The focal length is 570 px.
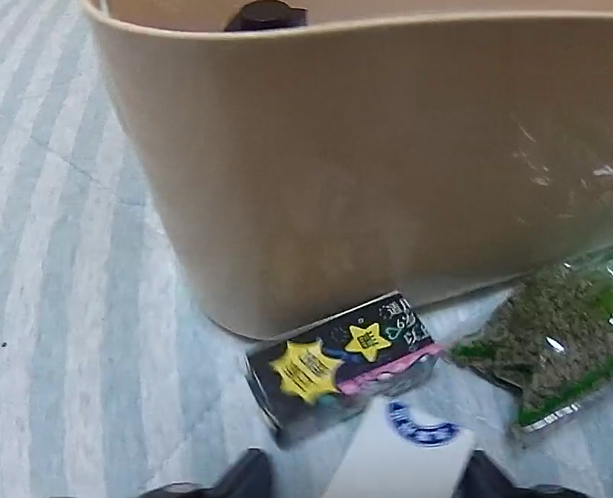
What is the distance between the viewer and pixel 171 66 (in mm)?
94

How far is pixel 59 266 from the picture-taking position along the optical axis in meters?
0.193

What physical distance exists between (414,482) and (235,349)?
0.072 meters

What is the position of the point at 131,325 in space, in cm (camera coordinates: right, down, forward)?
(-5.7, 2.4, 17.8)

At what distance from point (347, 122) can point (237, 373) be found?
3.67 inches

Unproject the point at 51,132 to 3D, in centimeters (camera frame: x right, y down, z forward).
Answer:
(-11.8, -5.6, 24.1)

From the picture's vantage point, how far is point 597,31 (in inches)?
3.89

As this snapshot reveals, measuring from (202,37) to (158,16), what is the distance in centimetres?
19.0

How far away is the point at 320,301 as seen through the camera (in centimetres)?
15.6

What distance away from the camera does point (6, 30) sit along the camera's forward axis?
12.40 inches

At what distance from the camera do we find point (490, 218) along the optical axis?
0.146 m

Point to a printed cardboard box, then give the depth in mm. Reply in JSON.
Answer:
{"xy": [336, 365], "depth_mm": 149}

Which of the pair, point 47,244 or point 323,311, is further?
point 47,244

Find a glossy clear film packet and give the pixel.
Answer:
(563,349)

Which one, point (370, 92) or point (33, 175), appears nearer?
point (370, 92)

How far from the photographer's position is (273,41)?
87mm

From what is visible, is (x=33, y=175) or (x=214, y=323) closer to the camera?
(x=214, y=323)

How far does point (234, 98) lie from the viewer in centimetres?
9.8

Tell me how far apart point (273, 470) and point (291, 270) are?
0.052 meters
